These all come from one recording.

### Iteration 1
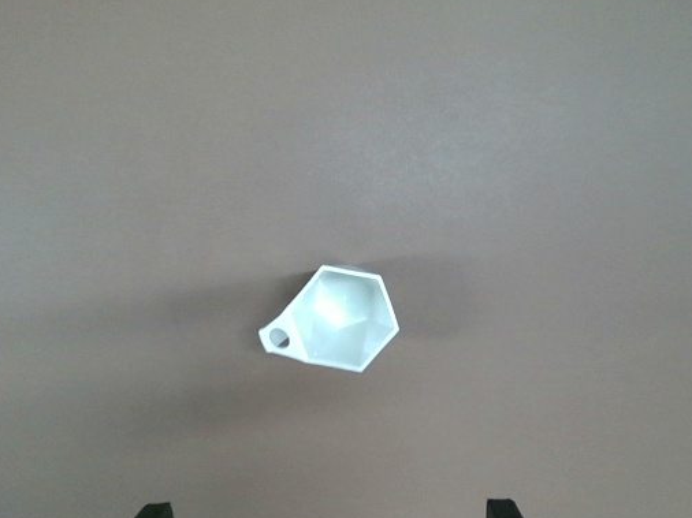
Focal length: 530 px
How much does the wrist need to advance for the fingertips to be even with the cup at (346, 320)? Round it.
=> 32 cm.

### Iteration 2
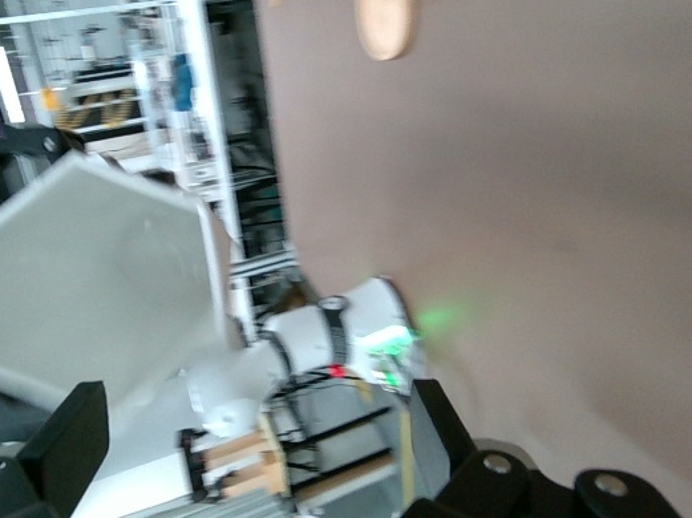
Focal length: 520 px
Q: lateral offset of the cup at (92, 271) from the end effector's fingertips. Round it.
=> Left 9 cm.
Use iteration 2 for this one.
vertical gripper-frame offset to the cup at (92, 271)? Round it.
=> Up 1 cm.
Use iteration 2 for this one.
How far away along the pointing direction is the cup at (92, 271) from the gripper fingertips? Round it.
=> 10 cm.
